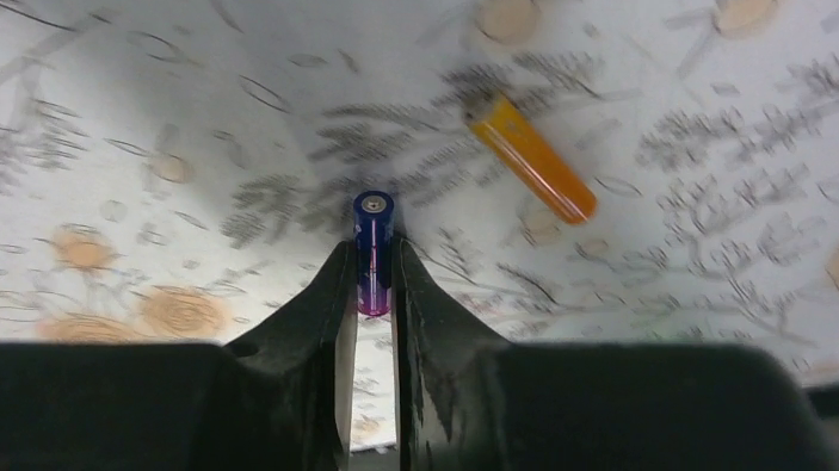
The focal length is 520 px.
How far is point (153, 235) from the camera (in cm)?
14.9
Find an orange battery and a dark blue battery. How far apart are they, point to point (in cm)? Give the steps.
Orange battery: at (493, 118), depth ~ 11.3 cm
Dark blue battery: at (374, 203), depth ~ 13.3 cm
Offset across the image ~ 3.2 cm
Depth offset = 13.3 - 11.3 = 2.0 cm
Distance = sqrt(offset across the image**2 + depth offset**2) = sqrt(3.2**2 + 2.0**2) = 3.8 cm
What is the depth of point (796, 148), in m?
0.125
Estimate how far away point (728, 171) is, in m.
0.130
